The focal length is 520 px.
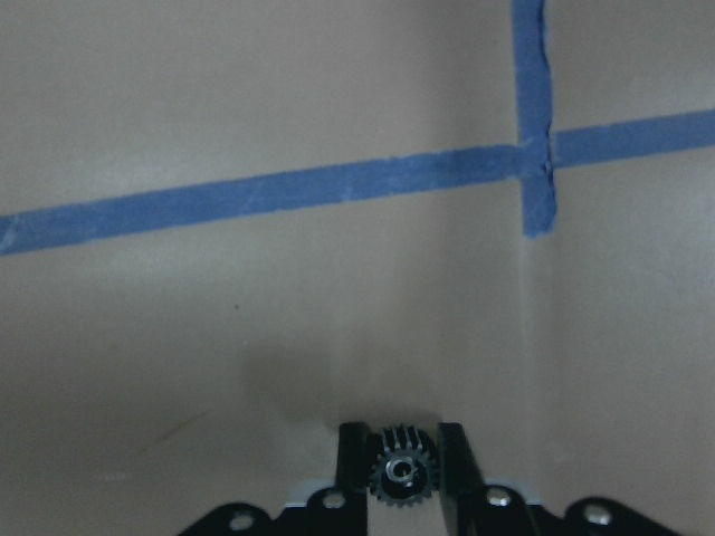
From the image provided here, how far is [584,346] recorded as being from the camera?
0.513 ft

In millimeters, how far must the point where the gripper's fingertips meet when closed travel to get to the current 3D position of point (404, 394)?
21

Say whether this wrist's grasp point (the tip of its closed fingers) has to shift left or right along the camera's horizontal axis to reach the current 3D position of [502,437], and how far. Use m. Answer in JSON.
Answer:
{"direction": "right", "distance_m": 0.032}

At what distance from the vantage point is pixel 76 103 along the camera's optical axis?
0.418ft

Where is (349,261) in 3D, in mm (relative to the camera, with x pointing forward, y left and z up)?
(143, 3, 2)

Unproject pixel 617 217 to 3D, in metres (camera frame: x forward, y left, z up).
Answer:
(0.148, -0.073, 0.015)

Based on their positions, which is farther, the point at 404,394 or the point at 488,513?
the point at 404,394

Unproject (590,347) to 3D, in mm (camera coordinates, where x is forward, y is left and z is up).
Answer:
(157, -70, -24)

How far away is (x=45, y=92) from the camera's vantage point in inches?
4.96

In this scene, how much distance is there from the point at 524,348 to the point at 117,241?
118 millimetres

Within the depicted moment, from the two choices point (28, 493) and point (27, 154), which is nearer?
point (27, 154)

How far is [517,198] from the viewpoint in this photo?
14.4 centimetres

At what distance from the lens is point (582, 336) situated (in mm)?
156

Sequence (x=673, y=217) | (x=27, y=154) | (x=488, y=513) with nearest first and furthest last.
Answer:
(x=488, y=513) → (x=27, y=154) → (x=673, y=217)

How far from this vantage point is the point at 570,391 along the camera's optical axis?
0.160 m

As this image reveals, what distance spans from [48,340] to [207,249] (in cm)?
5.0

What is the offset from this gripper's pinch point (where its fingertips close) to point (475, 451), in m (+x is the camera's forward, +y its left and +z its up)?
(0.001, -0.023, 0.001)

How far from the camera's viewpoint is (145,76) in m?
0.127

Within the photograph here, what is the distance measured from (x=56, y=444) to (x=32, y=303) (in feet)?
0.139

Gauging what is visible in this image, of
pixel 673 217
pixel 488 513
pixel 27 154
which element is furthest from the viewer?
pixel 673 217

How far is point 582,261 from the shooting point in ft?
0.492

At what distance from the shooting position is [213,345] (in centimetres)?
14.5

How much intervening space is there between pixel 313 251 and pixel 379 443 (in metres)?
0.057

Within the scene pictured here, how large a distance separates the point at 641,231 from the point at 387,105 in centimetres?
8.2

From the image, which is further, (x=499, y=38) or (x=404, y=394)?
(x=404, y=394)
